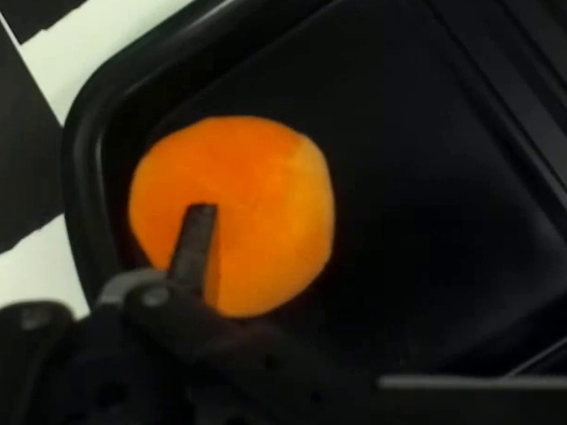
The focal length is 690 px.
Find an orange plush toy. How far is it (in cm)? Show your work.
Location: (280, 192)
Edge pixels: (152, 146), (323, 267)
Size in the image = √((323 - 152)² + (267 - 146)²) = 209 px
Physical size ≈ 5.7 cm
Distance = focal length · physical size / size in the image = 690 · 5.7 / 209 = 18.8 cm
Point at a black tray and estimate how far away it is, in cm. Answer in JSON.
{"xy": [444, 138], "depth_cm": 20.8}
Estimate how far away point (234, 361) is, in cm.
9.2
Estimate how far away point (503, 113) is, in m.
0.206
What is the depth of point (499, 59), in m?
0.207
